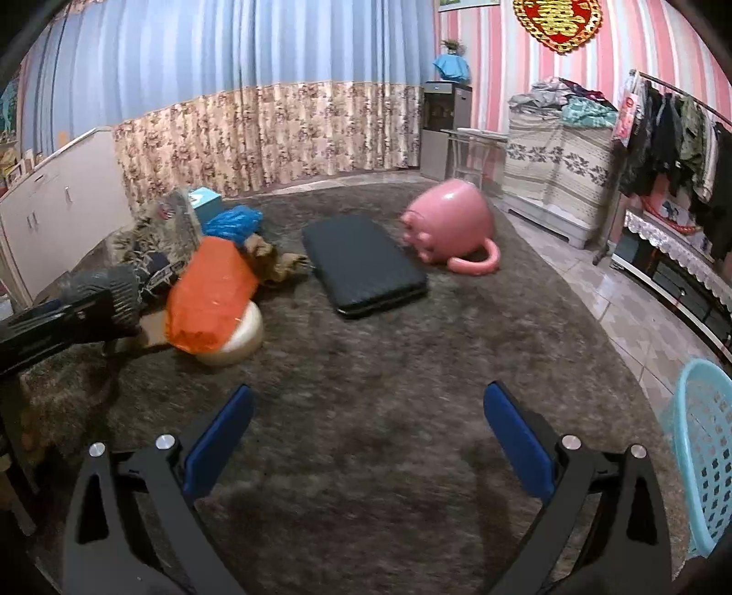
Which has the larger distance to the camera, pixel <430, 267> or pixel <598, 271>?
pixel <598, 271>
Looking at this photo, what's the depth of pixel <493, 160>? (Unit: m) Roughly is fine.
2.1
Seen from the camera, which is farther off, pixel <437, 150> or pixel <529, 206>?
pixel <437, 150>
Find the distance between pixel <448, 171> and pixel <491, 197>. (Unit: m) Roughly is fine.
0.5
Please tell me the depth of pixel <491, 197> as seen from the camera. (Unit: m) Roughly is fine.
2.1
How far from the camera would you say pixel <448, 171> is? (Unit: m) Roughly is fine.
2.4
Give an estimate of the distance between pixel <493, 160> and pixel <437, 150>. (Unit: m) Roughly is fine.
0.6
